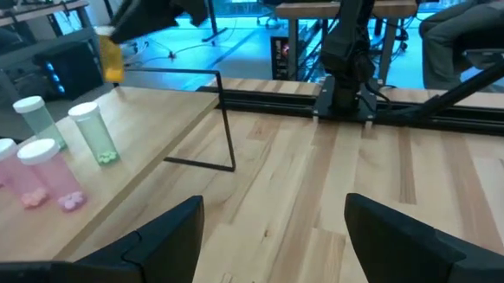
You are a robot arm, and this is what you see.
Question: Is the pink bottle @ <40, 156> lost if only the left half of the frame is kept?
Answer: No.

Question: Would a rule saying the gripper must be to the right of the pink bottle @ <40, 156>, in the camera's view, be satisfied?
Answer: Yes.

